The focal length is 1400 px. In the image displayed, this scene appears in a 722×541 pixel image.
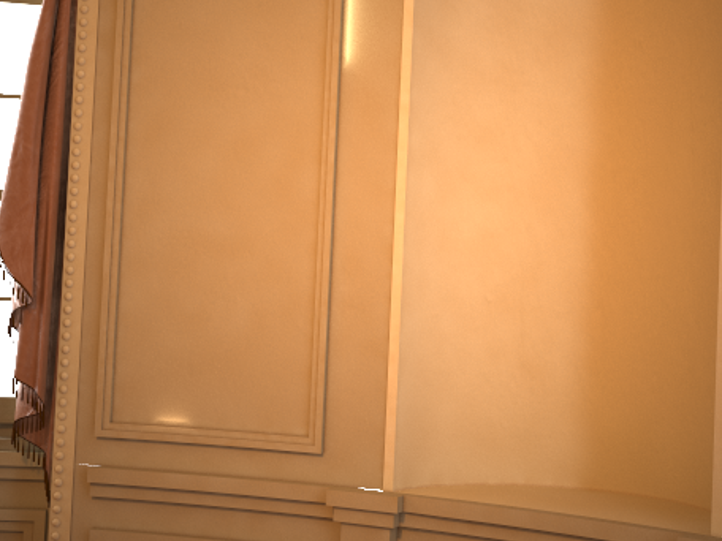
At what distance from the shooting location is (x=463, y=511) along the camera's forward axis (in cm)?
370

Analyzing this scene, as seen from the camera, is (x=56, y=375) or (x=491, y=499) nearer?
(x=491, y=499)

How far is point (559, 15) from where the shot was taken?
161 inches

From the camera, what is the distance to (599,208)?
405cm

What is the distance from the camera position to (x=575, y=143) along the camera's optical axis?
4076 millimetres

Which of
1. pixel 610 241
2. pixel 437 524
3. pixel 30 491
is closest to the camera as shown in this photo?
pixel 437 524

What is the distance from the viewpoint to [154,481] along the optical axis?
4058mm

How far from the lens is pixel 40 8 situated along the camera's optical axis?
441cm

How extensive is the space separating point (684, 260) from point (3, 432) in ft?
7.04

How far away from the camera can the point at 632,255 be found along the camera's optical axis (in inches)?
157

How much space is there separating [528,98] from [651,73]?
1.19 ft

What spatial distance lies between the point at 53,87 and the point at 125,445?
107 cm

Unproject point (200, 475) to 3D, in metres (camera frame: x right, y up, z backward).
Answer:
(-0.46, -0.58, -4.03)

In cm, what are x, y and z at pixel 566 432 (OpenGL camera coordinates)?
(59, -47, -407)

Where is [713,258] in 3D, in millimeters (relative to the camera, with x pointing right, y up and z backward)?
(945, 32, -3746)

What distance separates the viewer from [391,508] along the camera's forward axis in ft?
12.3

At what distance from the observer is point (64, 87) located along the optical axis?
13.6 ft

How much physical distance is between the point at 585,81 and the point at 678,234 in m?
0.54

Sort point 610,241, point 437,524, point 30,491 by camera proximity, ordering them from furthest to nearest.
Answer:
point 30,491
point 610,241
point 437,524

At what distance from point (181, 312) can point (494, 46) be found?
120cm

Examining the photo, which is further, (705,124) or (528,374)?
(528,374)

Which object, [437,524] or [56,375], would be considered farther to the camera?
[56,375]

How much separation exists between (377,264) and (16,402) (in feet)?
3.95
